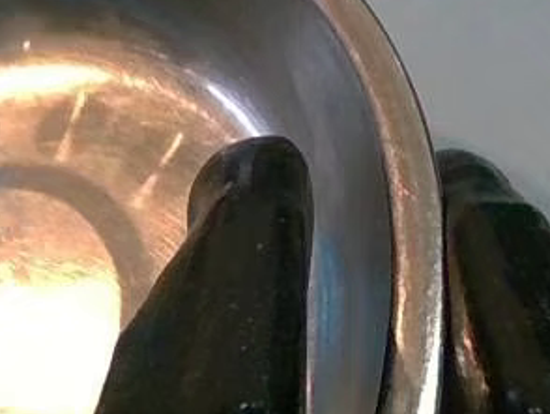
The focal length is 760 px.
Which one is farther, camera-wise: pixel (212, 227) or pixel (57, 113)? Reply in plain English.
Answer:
Pixel (57, 113) is the farther one.
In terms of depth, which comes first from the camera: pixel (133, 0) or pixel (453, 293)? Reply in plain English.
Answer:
Pixel (453, 293) is nearer the lens.
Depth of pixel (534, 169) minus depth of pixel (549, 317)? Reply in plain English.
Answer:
Roughly 7.0 centimeters.
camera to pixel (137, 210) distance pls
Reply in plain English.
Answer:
I'd estimate 14.0 centimeters.
